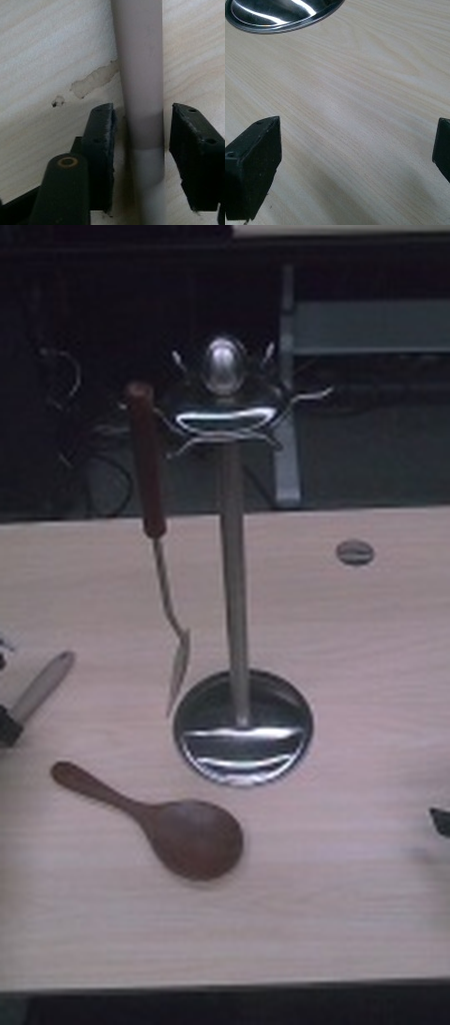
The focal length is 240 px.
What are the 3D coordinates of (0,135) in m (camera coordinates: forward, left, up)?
(0.117, 0.053, -0.011)

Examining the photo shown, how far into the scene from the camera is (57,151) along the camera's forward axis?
11.7 cm

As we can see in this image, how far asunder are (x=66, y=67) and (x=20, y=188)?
0.202ft

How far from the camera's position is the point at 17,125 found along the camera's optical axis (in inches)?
4.59

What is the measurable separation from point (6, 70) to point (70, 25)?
37 mm

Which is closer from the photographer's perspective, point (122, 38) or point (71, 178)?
point (71, 178)

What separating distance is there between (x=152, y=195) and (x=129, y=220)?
0.03m

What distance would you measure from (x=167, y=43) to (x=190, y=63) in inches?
0.58

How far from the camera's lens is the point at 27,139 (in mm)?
117

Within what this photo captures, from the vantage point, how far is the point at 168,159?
3.92 inches

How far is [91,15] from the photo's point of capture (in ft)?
0.37

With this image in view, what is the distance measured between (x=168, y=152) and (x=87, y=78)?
50 mm

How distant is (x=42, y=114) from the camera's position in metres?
0.12

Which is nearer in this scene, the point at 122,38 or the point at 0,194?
the point at 122,38

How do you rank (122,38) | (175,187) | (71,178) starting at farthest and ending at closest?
(175,187)
(122,38)
(71,178)

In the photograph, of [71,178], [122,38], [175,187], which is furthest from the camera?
[175,187]

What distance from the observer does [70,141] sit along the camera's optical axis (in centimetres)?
11.6

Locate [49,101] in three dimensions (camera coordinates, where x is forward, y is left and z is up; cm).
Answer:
(11.6, 2.9, 0.5)

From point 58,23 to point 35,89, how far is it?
3.3 centimetres

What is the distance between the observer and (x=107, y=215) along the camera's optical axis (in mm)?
119

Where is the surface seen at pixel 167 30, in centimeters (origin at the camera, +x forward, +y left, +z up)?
(11.3, -2.6, 3.8)

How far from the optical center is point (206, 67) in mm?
113
